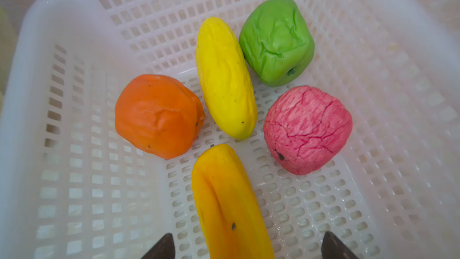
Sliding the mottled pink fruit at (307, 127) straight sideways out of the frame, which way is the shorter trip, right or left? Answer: Right
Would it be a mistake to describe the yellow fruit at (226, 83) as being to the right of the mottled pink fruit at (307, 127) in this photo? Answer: Yes
